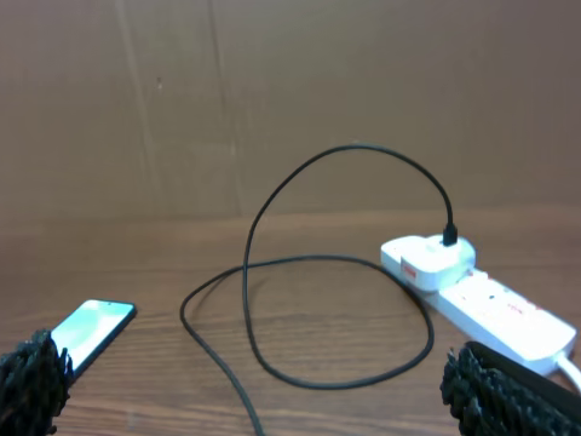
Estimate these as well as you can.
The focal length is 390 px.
**Question:** Does reaching the phone at pixel (91, 327) mean moving the hand left or right?
**Answer:** Left.

**Question:** Along the approach direction, how far must the gripper still advance to reach the phone at pixel (91, 327)? No need to be exact.
**Answer:** About 26 cm.

